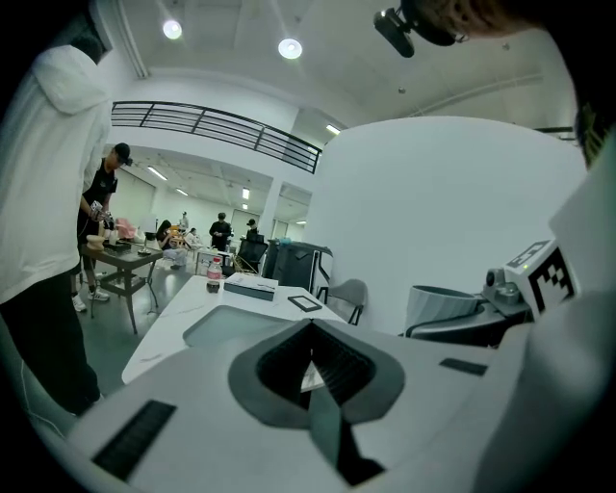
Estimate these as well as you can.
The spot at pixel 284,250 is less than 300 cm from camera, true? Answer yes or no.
yes

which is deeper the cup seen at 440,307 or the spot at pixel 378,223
the spot at pixel 378,223

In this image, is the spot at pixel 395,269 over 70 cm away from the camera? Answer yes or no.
yes

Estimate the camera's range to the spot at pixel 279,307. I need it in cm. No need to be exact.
63 cm

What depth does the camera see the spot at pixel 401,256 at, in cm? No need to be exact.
119 cm

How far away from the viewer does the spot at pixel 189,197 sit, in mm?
4707 mm

